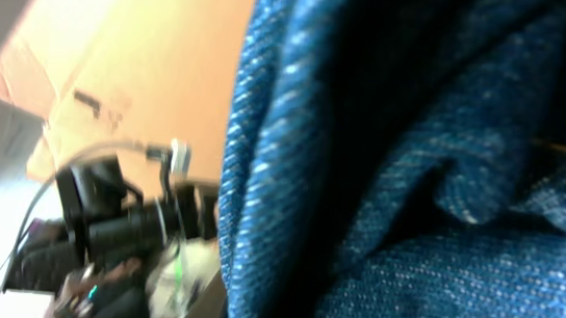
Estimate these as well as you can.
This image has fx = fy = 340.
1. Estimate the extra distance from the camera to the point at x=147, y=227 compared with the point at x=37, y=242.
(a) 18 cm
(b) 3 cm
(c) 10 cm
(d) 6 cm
(d) 6 cm
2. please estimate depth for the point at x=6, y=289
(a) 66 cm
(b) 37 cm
(b) 37 cm
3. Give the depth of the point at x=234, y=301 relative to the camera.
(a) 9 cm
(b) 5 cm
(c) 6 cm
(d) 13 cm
(c) 6 cm
